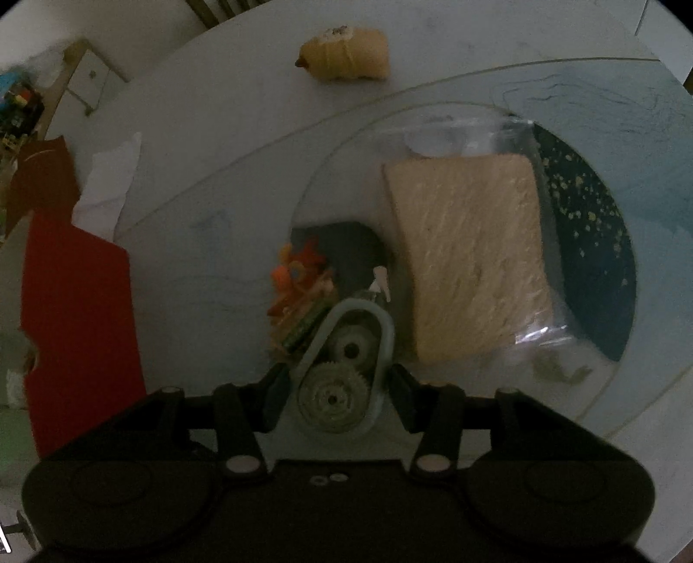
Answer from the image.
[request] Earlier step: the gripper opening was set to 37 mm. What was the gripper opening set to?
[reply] 37 mm
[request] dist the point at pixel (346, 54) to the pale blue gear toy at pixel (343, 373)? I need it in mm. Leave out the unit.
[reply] 214
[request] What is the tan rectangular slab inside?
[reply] A clear plastic bag
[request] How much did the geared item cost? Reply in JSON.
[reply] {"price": null, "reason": "can't tell from a photo"}
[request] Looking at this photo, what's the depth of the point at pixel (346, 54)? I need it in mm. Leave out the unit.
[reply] 185
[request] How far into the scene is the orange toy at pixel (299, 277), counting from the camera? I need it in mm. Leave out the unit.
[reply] 174
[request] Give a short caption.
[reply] A black gripper reaches over a cluttered table toward a small toy with gears.
